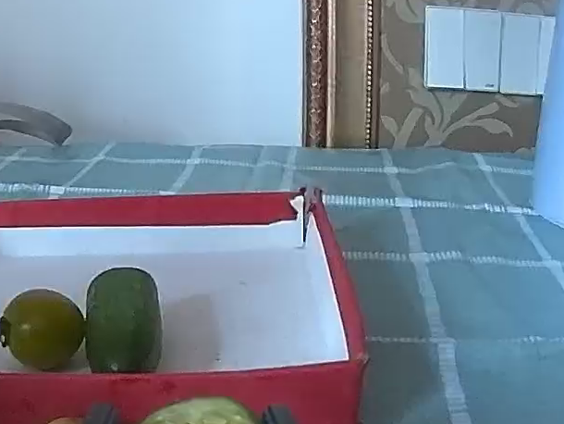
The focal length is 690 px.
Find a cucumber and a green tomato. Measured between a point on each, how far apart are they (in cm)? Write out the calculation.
Cucumber: pixel (125, 325), depth ≈ 27.9 cm
Green tomato: pixel (42, 329), depth ≈ 28.5 cm
Gap across the image ≈ 3.6 cm
Depth gap = 28.5 − 27.9 = 0.6 cm
Straight-line distance = √(gap across the image² + depth gap²) = √(3.6² + 0.6²) = 3.6 cm
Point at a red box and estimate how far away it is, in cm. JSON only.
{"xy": [248, 270], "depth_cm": 38.1}
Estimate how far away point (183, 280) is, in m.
0.375
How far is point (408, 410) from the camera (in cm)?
26.4
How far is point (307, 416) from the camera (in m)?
0.235
